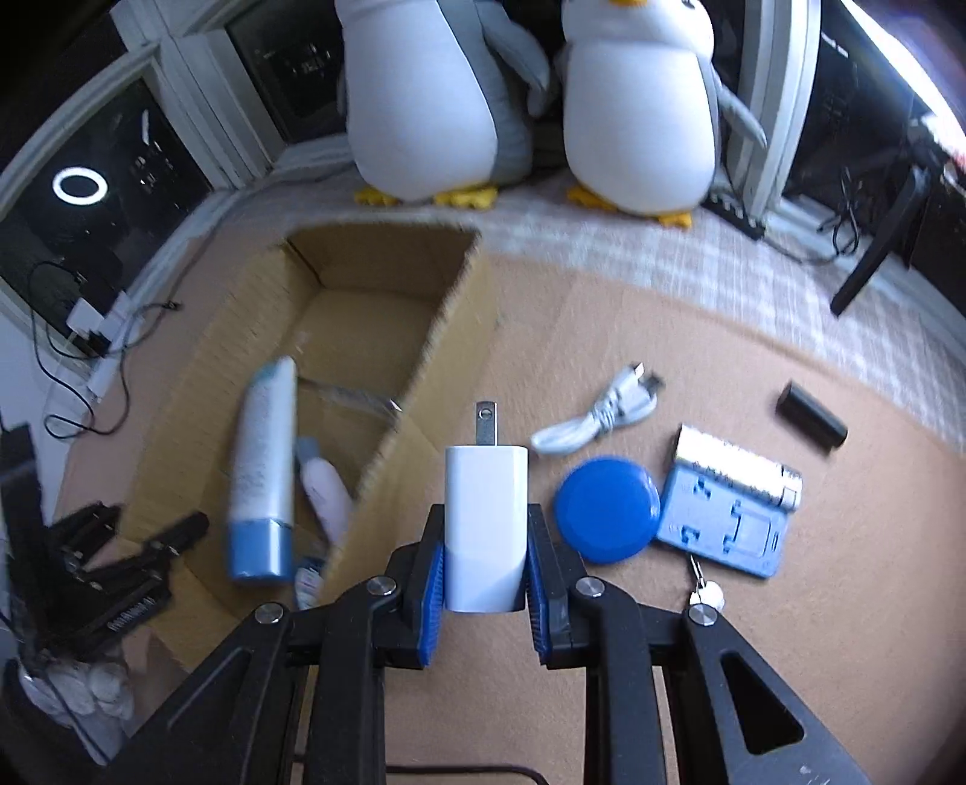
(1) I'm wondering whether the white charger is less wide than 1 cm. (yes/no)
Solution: No.
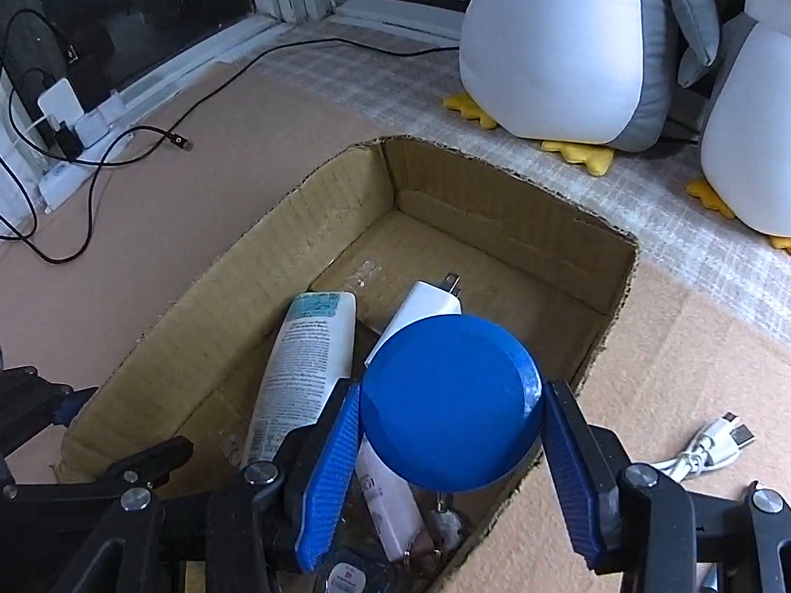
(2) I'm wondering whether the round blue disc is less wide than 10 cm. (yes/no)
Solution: Yes.
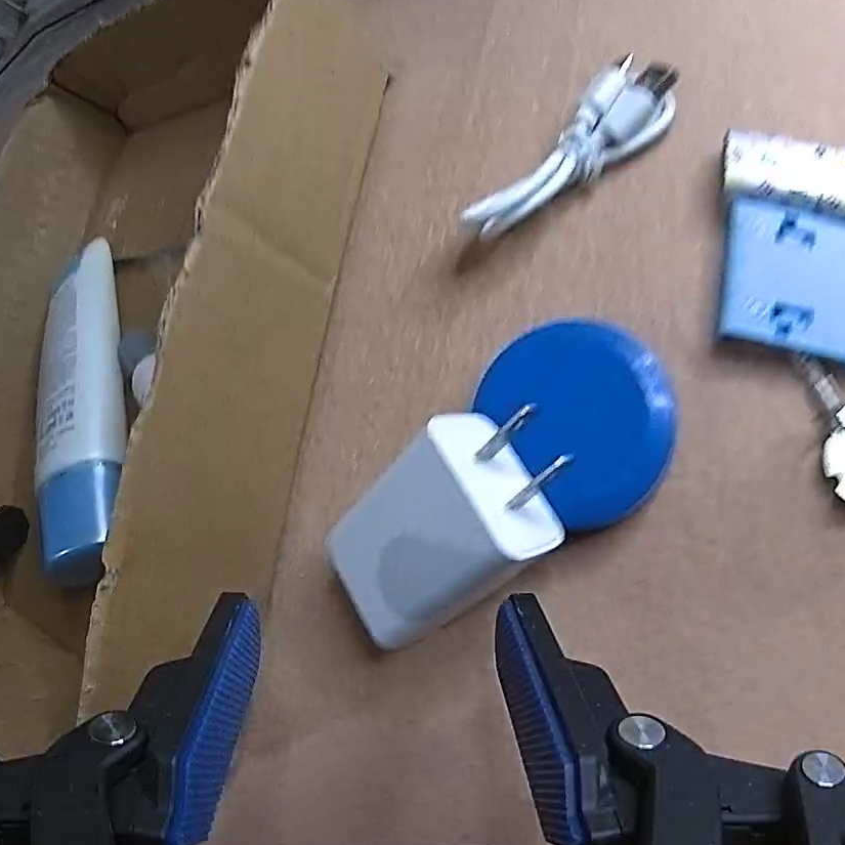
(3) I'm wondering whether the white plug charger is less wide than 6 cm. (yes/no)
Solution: Yes.
